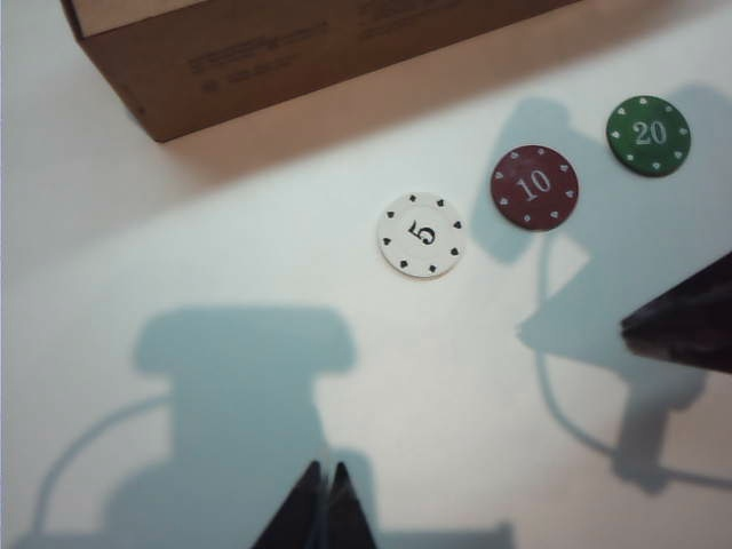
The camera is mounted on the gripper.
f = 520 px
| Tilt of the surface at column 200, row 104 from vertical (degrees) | 9 |
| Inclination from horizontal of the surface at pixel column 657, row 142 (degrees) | 2 |
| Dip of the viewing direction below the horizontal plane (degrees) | 78 |
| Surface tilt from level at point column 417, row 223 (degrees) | 2 |
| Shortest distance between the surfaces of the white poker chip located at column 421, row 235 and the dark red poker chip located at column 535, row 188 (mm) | 17 |
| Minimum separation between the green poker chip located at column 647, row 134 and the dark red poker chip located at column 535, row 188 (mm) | 21 |
